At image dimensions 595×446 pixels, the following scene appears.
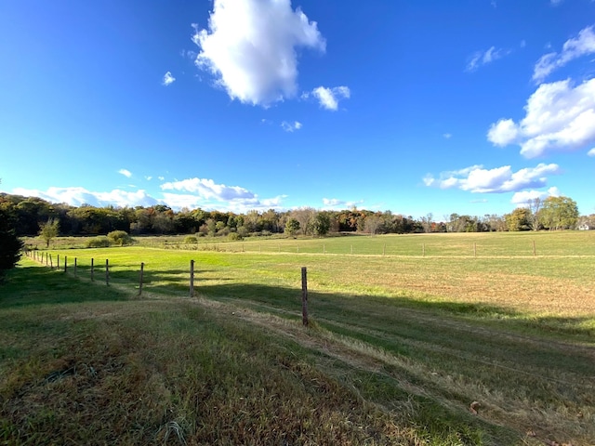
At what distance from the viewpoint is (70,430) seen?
245 centimetres

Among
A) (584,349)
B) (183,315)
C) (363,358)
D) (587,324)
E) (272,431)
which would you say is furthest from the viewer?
(587,324)

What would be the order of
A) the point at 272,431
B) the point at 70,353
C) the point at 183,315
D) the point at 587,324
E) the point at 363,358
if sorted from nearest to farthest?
the point at 272,431
the point at 70,353
the point at 363,358
the point at 183,315
the point at 587,324

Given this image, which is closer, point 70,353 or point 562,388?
point 70,353

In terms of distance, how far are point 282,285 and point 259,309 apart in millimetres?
6753

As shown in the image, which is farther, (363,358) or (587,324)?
(587,324)

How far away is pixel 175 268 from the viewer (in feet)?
92.7

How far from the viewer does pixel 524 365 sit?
22.4ft

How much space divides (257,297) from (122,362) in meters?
11.5

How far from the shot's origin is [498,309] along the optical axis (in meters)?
12.7

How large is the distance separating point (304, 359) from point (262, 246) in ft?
203

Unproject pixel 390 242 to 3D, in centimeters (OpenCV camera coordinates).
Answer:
(2343, 478, 7750)

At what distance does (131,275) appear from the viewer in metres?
23.6

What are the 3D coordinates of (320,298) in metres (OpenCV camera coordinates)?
(1.10, 3.65, 14.88)

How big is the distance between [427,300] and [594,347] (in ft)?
20.6

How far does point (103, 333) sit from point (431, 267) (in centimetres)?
2656

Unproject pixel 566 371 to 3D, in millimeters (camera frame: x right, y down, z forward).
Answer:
(5800, 3195, 6660)

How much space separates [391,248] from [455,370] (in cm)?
5296

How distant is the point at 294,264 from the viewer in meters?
31.0

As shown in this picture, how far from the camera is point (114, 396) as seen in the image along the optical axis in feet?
9.40

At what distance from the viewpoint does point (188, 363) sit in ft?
11.9

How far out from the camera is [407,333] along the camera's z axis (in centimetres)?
948

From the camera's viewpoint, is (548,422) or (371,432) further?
(548,422)
